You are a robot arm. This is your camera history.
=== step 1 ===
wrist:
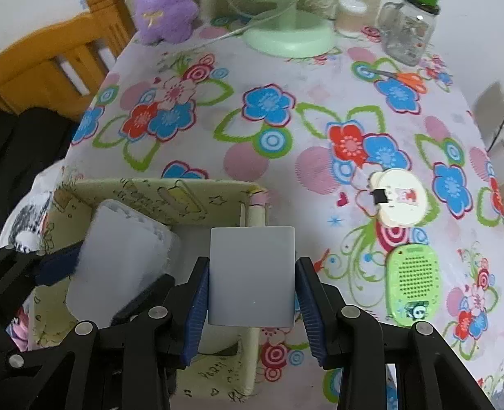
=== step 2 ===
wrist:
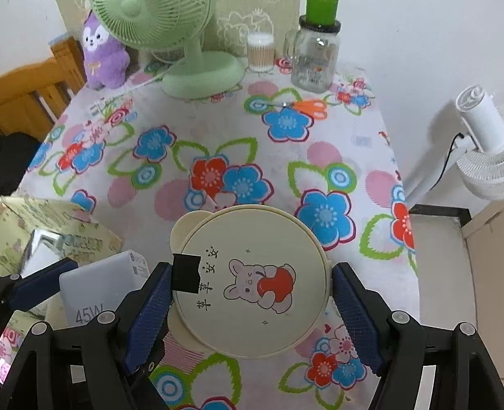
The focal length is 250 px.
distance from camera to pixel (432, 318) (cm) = 84
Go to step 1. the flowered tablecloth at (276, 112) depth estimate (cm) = 32
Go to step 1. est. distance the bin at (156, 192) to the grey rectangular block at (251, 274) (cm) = 12
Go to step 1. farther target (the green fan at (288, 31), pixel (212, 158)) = green fan at (288, 31)
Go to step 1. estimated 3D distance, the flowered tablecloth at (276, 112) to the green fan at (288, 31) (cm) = 19
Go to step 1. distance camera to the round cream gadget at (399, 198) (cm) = 26
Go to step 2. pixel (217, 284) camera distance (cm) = 11
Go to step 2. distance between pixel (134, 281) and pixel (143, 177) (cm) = 26
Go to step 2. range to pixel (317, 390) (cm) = 21
